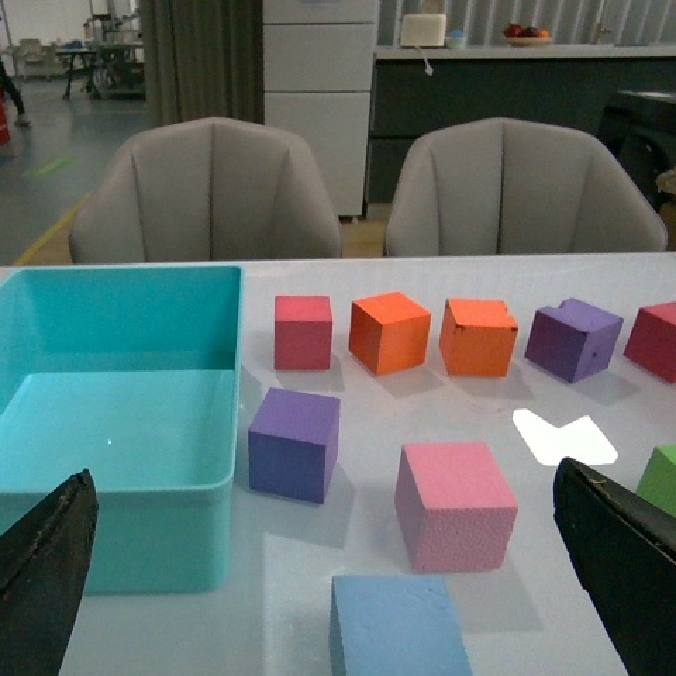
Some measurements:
<question>If the green block near [673, 485] were pushed directly toward the centre of the photo, which way would it move in the image, left or right?</question>
<answer>Left</answer>
<question>Is the gripper's left side, from the camera's view, the side facing the blue block near [395, 626]?</question>
<answer>No</answer>
<question>To make space for a caption beside the green block near [673, 485], away from the blue block near [395, 626], should the image be padded on the right or left edge?</question>
<answer>Right</answer>
